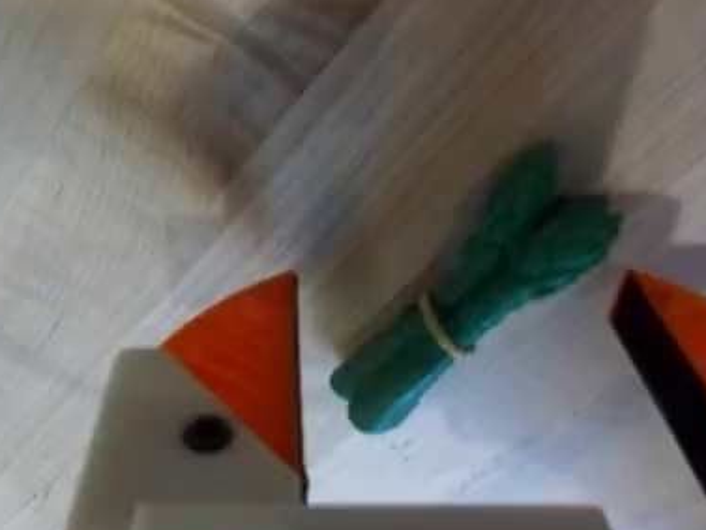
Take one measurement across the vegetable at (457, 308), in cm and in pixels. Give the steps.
Physical size ≈ 9.0 cm
Edges: (349, 417), (571, 195)
Size in pixels = √((571 - 349)² + (417 - 195)²) = 314 px
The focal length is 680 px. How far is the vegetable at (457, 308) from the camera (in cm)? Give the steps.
Distance = focal length × physical size / size in pixels = 680 × 9.0 / 314 = 19.5 cm
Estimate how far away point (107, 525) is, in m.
0.108
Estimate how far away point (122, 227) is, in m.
0.204
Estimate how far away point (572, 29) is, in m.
0.167
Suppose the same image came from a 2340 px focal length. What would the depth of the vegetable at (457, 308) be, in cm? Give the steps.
Distance = focal length × physical size / size in pixels = 2340 × 9.0 / 314 = 67.1 cm
